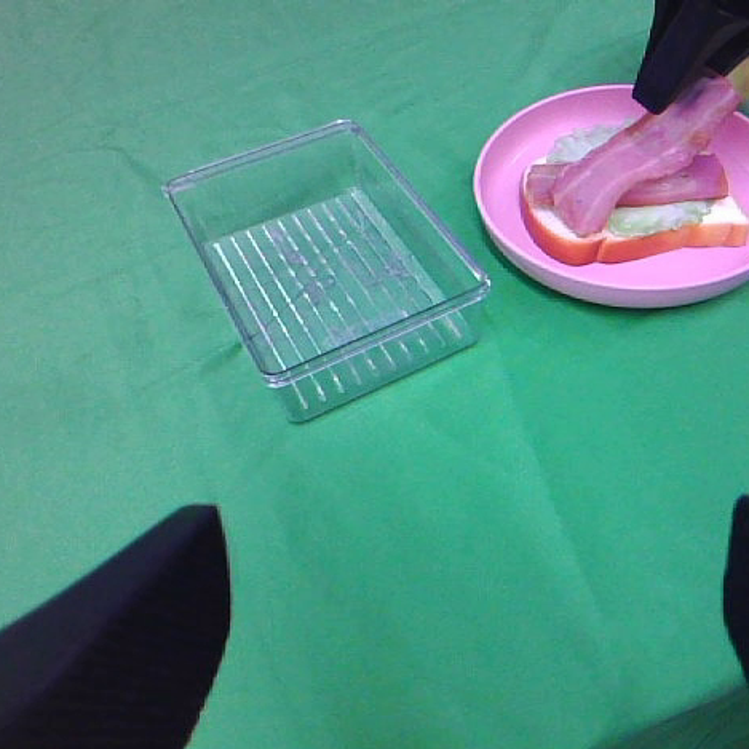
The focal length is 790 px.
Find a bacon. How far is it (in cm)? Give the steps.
Position in the image: (660, 144)
Edges: (559, 215), (733, 89)
Size in pixels = √((733 - 559)² + (215 - 89)²) = 215 px
True size ≈ 12.6 cm
Depth = focal length × true size / size in pixels = 790 × 12.6 / 215 = 46.3 cm
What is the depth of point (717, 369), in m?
0.451
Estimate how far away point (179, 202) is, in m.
0.507
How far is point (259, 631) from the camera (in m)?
0.361
